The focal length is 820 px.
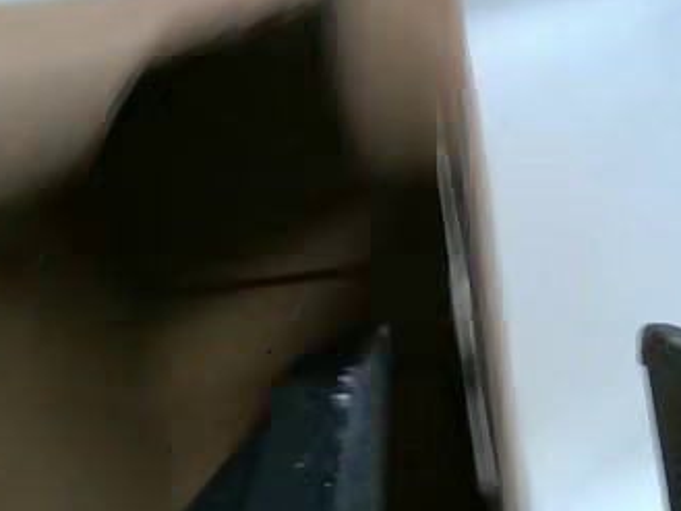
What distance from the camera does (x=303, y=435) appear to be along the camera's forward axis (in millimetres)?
70

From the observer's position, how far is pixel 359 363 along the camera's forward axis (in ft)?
0.257

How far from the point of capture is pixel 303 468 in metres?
0.067

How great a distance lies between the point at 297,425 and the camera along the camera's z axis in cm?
7.1

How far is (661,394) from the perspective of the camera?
0.090m

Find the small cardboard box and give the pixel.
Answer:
[87,392]
